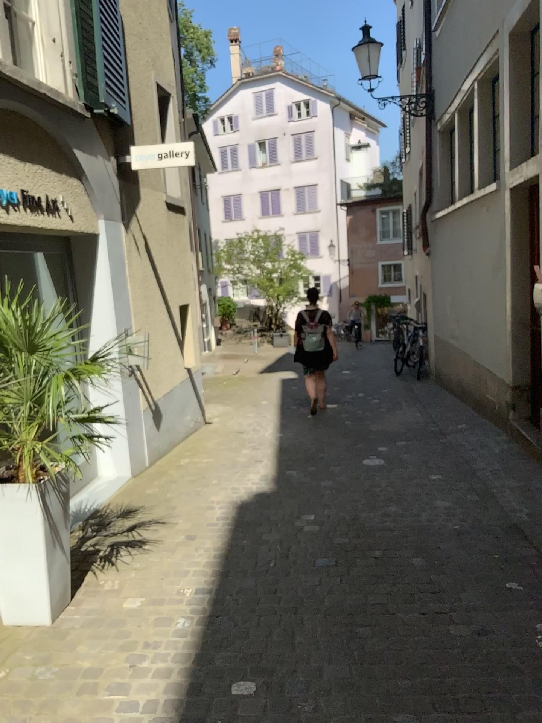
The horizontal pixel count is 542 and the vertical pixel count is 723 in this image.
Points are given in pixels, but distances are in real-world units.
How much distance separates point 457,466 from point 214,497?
6.52 feet

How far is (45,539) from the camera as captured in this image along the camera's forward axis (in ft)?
9.20

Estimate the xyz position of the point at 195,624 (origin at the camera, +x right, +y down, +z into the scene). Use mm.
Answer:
(-354, 1213, 2777)

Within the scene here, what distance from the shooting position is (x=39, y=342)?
9.27 feet

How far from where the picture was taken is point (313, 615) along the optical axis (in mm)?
2807

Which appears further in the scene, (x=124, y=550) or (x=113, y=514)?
(x=113, y=514)

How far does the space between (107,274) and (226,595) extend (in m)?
2.89

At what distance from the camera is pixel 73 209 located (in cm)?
443

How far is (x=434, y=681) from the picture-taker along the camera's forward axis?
7.56ft

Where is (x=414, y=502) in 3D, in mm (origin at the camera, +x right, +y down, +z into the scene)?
(993, 996, 4211)

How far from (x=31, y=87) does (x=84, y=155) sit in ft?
2.76

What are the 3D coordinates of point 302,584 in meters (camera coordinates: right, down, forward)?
(0.15, 1.16, 3.11)

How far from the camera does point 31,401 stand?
3.03 meters

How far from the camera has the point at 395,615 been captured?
2770 millimetres

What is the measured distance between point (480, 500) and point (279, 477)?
5.23 feet

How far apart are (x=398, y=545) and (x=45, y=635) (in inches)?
76.3

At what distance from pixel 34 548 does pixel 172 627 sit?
734 millimetres

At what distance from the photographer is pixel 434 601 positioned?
2.88 metres

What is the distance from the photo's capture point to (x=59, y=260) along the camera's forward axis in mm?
4785
